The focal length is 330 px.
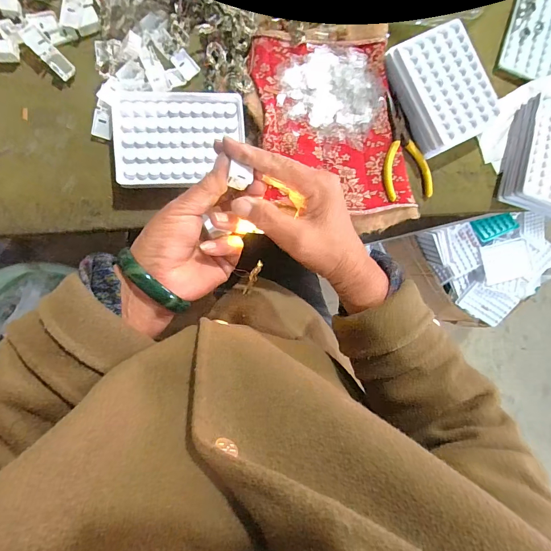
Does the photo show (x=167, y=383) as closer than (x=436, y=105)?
Yes

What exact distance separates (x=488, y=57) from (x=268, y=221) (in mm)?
387

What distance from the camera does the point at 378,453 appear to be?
0.170 metres

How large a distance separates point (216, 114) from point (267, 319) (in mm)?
243

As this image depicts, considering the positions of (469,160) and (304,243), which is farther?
(469,160)

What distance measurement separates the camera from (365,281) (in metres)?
0.276

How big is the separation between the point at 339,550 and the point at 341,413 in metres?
0.080

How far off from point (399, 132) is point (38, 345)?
0.404m

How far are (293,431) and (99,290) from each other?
0.169 meters

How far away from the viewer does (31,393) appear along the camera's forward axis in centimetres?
22.4

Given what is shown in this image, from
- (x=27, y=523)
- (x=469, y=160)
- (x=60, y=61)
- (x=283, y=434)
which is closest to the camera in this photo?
(x=27, y=523)

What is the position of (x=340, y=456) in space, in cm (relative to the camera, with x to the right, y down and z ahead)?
(3.5, 9.6, 17.4)

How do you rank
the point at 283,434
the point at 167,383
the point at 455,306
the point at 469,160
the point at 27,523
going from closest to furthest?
the point at 27,523 → the point at 283,434 → the point at 167,383 → the point at 469,160 → the point at 455,306

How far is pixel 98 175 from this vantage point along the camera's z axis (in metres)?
0.350

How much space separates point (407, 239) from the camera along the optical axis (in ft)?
2.777

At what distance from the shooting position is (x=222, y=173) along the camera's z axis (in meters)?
0.252

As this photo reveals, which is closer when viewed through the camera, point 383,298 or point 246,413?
point 246,413

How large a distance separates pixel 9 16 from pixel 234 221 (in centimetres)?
32.8

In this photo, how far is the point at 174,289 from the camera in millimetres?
250

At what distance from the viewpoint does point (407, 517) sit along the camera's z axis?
0.154 meters

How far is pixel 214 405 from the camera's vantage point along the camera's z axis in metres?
0.200

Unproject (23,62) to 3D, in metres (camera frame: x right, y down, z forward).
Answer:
(-0.259, -0.219, 0.337)

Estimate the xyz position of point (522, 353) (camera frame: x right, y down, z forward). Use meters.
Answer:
(0.875, 0.277, 1.159)
